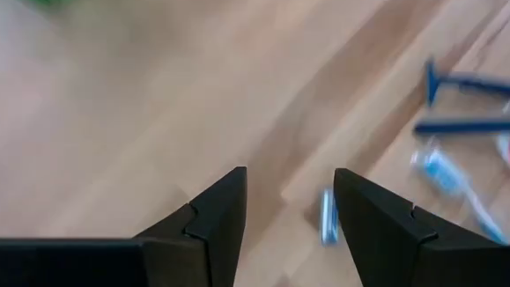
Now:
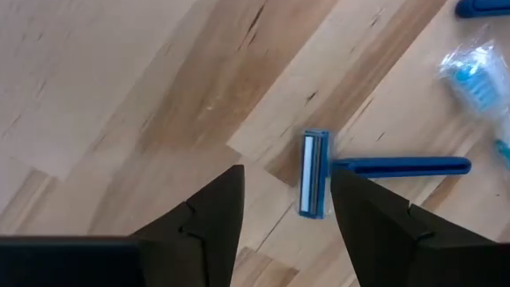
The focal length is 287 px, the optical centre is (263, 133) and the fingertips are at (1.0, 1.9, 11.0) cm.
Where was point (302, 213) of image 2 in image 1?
[323, 244]
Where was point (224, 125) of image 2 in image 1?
[278, 183]
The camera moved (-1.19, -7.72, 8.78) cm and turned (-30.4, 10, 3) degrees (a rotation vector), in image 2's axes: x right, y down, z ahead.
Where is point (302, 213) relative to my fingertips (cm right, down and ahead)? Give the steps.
Same point in image 1: (323, 244)
Lens distortion: small
With the camera's turn undone = (323, 244) rotated by (30.4, -10, -3) degrees = (271, 84)
Parallax in y = 84 - 213 = -129 px
Pixels from centre = 84 - 133 = -49 px
Depth = (focal length * move down - pixels from centre * move ahead) / parallax = (287 * (-7.72) - (-49) * 8.78) / (-129) = (-2215.64 - (-430.22)) / (-129) = -1785.42 / (-129) = 13.8 cm
Right of the camera = (x - centre x) * depth / focal length = (302 - 263) * 13.8 / 287 = 1.9 cm
Down from the camera = (y - centre y) * depth / focal length = (213 - 133) * 13.8 / 287 = 3.8 cm
Offset = (right, down, depth) - fingertips = (1.9, 3.8, 13.8) - (1.0, 1.9, 11.0) = (0.9, 1.9, 2.8) cm
Would the fingertips close on that exact spot? no
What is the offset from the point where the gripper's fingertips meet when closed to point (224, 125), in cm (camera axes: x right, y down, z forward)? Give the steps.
Same point in image 1: (278, 183)
Lens distortion: small
With the camera's turn undone = (278, 183) rotated by (30.4, -10, -3) degrees = (224, 26)
Parallax in y = 26 - 125 = -99 px
Pixels from centre = 26 - 133 = -107 px
Depth = (focal length * move down - pixels from centre * move ahead) / parallax = (287 * (-7.72) - (-107) * 8.78) / (-99) = (-2215.64 - (-939.46)) / (-99) = -1276.18 / (-99) = 12.9 cm
Right of the camera = (x - centre x) * depth / focal length = (224 - 263) * 12.9 / 287 = -1.8 cm
Down from the camera = (y - centre y) * depth / focal length = (125 - 133) * 12.9 / 287 = -0.4 cm
Offset = (right, down, depth) - fingertips = (-1.8, -0.4, 12.9) - (1.0, 1.9, 11.0) = (-2.8, -2.3, 1.9) cm
Would the fingertips close on that exact spot? no
